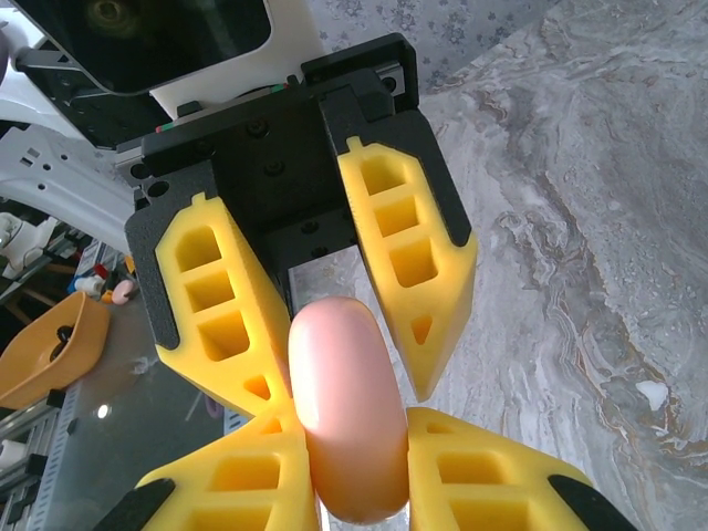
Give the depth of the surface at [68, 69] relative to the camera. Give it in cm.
Roughly 21.1 centimetres
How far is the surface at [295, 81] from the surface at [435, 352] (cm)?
Roughly 9.2 centimetres
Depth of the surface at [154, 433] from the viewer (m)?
Roughly 0.586 metres
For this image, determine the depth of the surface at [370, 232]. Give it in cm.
Roughly 10.5 centimetres
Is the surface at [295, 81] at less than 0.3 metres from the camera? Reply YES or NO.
YES
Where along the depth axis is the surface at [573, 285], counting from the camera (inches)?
Roughly 15.3 inches
